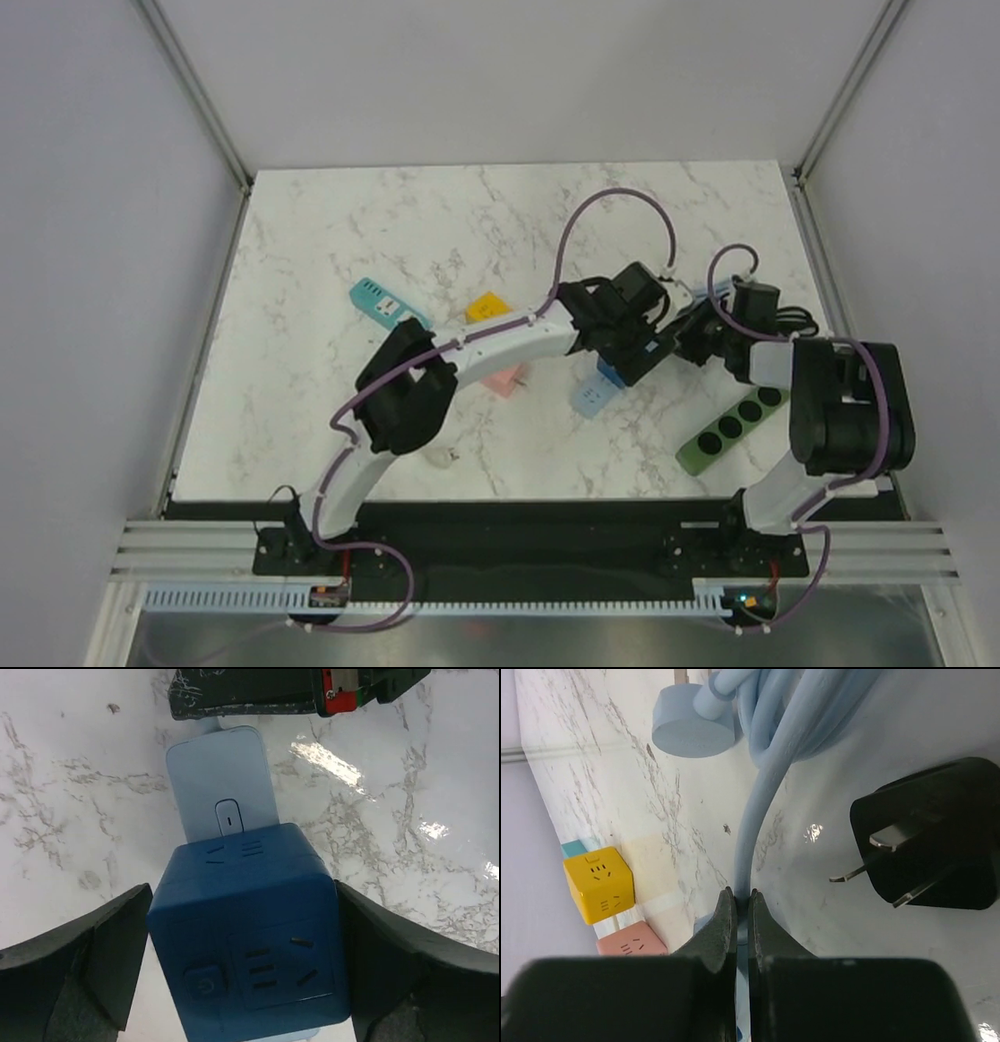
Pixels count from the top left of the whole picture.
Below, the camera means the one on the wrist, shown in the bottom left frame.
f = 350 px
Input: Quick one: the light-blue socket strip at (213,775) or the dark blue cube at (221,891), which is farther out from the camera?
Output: light-blue socket strip
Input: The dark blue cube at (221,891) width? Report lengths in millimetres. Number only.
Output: 56
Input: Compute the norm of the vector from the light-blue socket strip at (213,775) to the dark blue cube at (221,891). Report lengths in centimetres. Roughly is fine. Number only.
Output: 6
